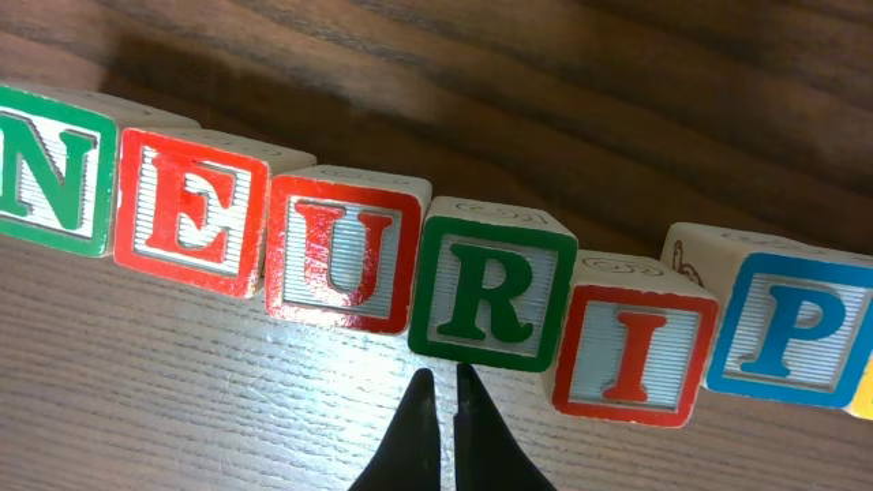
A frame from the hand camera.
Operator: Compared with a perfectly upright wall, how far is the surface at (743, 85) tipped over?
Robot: 90°.
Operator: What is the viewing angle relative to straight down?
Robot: 13°.
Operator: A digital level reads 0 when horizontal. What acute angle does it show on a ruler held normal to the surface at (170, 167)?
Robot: 90°.
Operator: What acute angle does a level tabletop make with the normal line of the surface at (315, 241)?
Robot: 90°.
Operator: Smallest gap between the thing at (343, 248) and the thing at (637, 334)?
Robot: 3.0 centimeters.
